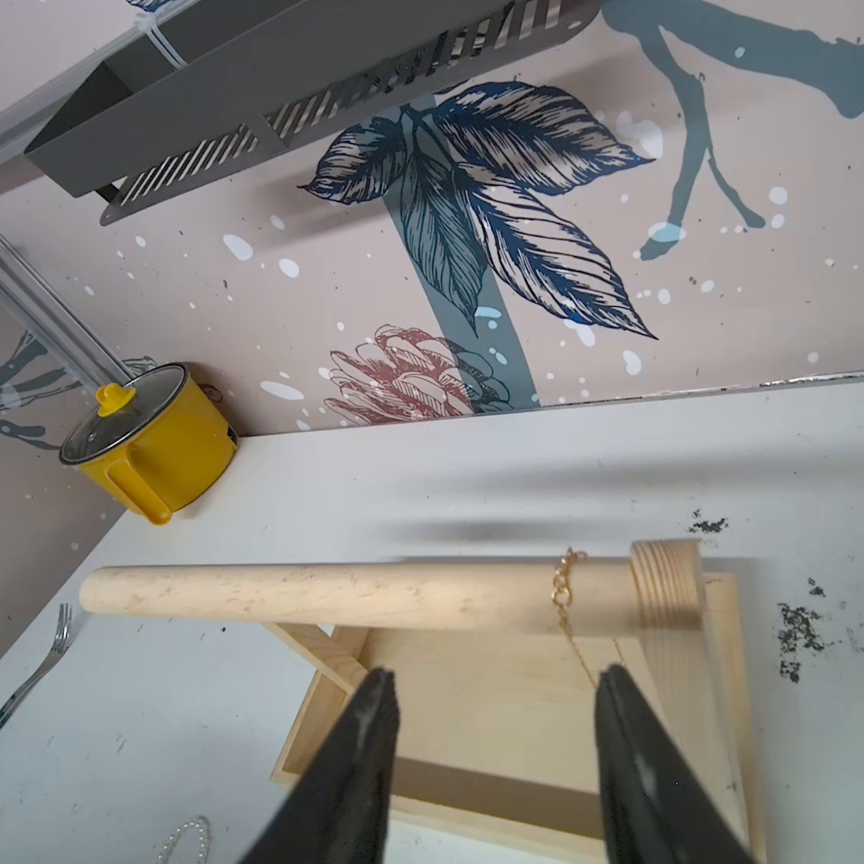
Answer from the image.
1. How deep is the pale natural-wood jewelry display stand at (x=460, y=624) relative to the fingertips, in the gripper's pointing direction?
About 4.2cm
2. Looking at the image, how far left or right of the fingertips is the wooden rod at (x=387, y=595)?
Left by 3.3cm
3. How far forward along the approach axis does the wooden rod at (x=387, y=595) sit relative to the gripper's fingertips?
About 5.2cm
4. How far laterally do the gripper fingers have to travel to be aligned with the pale natural-wood jewelry display stand?
Left by 1.1cm
